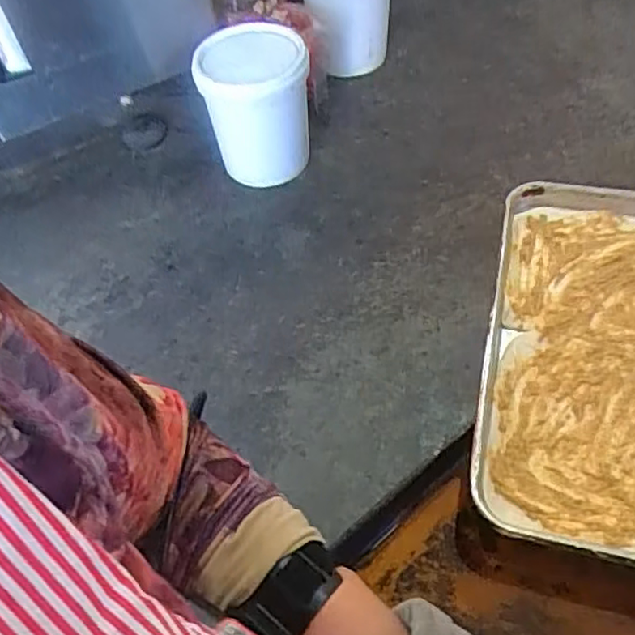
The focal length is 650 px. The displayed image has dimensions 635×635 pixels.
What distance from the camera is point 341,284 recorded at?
1713 mm

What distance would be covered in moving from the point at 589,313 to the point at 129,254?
1.413 metres

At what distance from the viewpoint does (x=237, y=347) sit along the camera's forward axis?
160.3cm

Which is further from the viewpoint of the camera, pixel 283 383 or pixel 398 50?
pixel 398 50

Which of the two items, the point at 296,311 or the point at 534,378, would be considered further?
the point at 296,311

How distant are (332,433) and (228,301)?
42.3cm

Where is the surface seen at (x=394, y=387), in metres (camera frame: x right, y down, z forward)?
(0.176, 0.161, 1.488)

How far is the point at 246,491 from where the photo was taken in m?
0.379

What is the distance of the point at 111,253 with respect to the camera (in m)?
1.808

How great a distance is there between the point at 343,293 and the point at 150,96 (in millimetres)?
844

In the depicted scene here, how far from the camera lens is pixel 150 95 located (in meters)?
1.915

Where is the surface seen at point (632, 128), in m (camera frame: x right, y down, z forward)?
(1.029, -0.617, 2.107)

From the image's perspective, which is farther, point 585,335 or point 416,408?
point 416,408

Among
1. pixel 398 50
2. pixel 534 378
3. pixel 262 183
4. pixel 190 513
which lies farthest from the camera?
pixel 398 50

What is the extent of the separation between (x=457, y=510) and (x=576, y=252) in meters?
0.314

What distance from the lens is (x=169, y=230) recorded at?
71.20 inches

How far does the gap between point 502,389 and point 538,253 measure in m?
0.177

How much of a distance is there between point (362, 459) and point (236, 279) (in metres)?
0.584

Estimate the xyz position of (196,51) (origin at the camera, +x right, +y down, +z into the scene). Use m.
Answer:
(-0.317, -0.697, 1.693)

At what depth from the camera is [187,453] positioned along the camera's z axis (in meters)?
0.387

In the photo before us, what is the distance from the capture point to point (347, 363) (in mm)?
1590

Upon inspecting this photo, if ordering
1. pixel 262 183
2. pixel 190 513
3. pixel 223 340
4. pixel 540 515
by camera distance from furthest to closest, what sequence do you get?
pixel 262 183, pixel 223 340, pixel 540 515, pixel 190 513

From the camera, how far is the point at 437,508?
22.82 inches
